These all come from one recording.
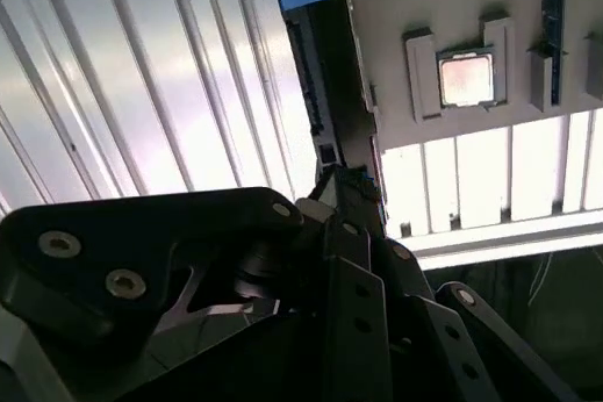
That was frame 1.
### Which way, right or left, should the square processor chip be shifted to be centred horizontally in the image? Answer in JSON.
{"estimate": "left"}

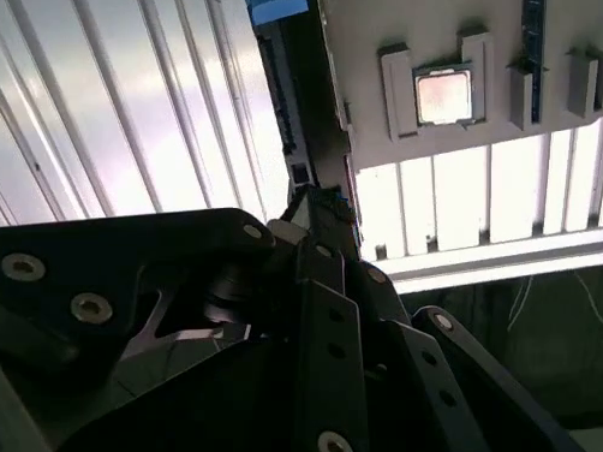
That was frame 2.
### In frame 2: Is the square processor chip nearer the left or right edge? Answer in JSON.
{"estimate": "right"}

